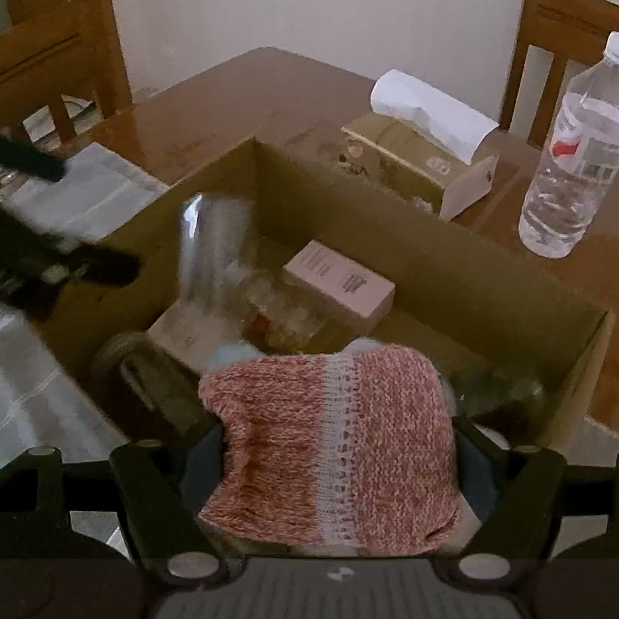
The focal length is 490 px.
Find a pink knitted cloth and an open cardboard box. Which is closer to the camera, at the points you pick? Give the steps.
Pink knitted cloth: at (337, 437), depth ≈ 11.7 cm
Open cardboard box: at (463, 265), depth ≈ 31.3 cm
Compare the depths: 11.7 < 31.3
Answer: pink knitted cloth
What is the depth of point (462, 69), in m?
1.06
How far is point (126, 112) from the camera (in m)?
0.59
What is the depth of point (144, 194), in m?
0.47
